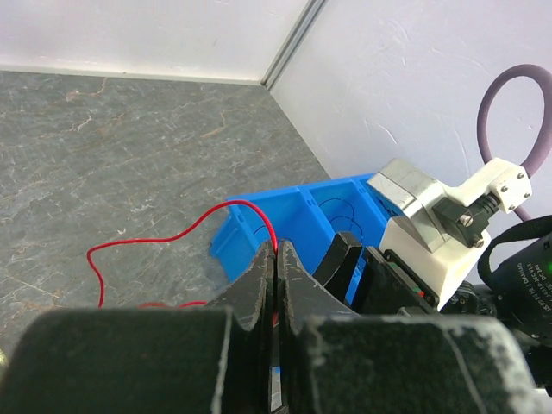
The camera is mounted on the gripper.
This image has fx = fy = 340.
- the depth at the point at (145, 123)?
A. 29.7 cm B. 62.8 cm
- B
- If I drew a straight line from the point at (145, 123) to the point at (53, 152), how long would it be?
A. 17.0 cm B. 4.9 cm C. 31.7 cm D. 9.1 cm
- A
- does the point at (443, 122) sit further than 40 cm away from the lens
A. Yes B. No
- A
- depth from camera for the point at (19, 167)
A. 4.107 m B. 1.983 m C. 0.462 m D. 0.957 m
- C
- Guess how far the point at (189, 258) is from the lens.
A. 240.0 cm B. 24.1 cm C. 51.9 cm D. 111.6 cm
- C
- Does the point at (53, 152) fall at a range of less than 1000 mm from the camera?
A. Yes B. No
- A
